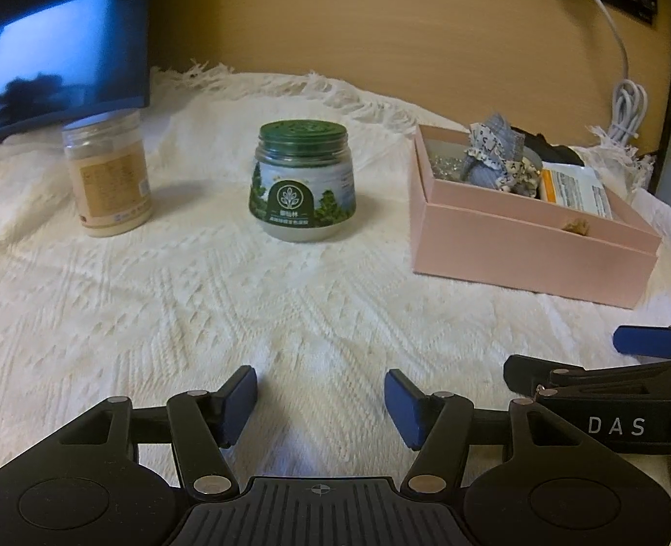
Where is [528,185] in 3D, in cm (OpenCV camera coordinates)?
(15.0, -7.0, 24.7)

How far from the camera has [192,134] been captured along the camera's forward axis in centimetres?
40.1

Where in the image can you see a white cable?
[627,110]

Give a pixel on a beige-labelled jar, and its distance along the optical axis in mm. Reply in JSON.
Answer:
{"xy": [107, 174], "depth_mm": 237}

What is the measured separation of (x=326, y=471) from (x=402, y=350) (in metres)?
0.079

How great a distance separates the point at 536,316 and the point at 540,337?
2.1 cm

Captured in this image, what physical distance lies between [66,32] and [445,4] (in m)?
0.518

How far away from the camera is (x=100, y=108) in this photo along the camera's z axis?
0.377 meters

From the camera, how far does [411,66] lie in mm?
395

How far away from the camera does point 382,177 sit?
393 millimetres

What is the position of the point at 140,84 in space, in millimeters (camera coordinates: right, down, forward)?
(-237, -238, 355)

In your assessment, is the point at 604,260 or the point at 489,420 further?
the point at 604,260

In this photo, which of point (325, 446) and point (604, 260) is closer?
point (325, 446)

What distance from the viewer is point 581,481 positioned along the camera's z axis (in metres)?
0.051

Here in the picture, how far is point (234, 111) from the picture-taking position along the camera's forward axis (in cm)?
40.9

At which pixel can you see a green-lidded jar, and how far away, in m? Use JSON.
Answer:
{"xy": [302, 181], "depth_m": 0.241}

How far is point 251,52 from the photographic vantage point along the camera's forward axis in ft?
1.405

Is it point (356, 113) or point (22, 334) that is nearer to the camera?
point (22, 334)

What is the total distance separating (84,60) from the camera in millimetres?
343

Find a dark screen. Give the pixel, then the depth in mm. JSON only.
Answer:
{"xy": [50, 81], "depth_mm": 364}

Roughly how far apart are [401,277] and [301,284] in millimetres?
67
